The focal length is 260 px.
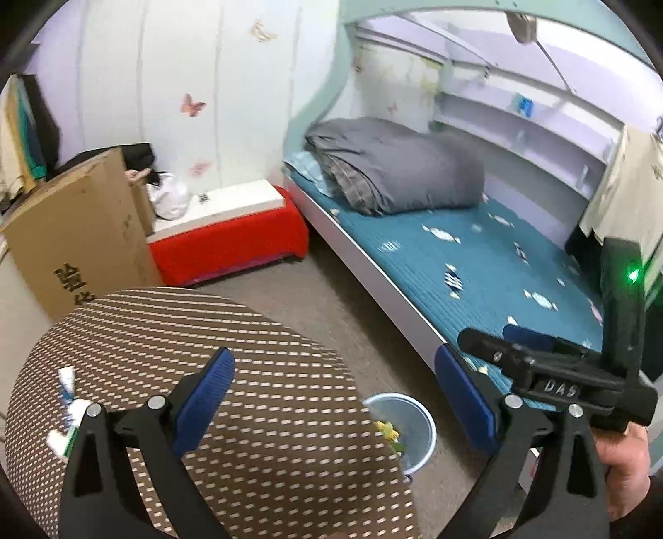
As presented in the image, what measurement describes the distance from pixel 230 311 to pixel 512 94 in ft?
5.951

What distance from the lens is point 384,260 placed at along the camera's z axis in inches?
32.89

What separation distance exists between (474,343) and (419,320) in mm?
585

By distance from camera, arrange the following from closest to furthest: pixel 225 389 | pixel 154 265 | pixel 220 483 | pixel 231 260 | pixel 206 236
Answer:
1. pixel 225 389
2. pixel 220 483
3. pixel 154 265
4. pixel 206 236
5. pixel 231 260

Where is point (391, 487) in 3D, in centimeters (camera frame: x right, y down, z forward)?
(4.9, 17.6, 15.5)

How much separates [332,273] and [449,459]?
1.077 m

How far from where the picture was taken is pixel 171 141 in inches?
37.50

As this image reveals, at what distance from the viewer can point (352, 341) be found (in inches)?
42.71

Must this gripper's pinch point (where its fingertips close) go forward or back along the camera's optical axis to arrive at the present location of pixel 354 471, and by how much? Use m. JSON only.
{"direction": "forward", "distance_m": 0.036}

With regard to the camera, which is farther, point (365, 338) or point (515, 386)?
point (365, 338)

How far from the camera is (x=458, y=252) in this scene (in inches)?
35.73

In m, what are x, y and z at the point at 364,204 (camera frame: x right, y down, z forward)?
(0.123, -0.286, 0.969)

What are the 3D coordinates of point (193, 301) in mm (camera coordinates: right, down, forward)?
(-177, 31, 287)

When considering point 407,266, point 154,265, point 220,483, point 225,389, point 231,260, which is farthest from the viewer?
point 231,260

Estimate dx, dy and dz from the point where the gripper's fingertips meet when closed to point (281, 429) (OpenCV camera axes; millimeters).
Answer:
(-46, 98, 61)

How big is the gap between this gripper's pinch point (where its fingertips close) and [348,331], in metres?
1.016

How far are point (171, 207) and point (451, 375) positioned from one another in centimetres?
123.7

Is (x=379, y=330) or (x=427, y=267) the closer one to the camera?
(x=427, y=267)

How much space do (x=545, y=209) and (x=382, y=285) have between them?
4.034ft

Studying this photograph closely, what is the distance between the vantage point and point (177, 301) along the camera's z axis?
0.283 meters

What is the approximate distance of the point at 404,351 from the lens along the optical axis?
105.3 cm

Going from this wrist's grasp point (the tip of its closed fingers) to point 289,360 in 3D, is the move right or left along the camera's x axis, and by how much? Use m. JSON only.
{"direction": "left", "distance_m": 0.044}

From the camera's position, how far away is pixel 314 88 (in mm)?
1126

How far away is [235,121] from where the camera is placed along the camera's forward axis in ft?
3.497

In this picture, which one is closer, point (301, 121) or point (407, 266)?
point (407, 266)

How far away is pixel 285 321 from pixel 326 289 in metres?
0.283

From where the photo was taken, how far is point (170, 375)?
0.211m
